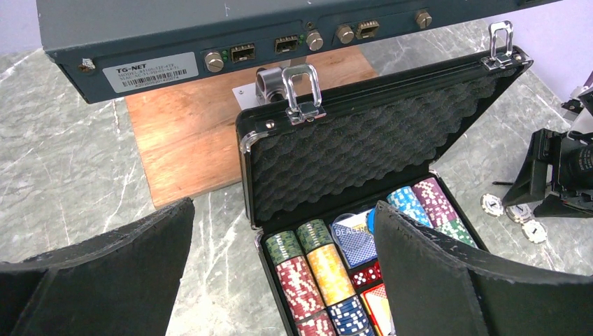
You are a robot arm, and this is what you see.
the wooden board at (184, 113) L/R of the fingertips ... left
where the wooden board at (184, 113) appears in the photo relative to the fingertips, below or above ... above
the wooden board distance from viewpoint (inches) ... 19
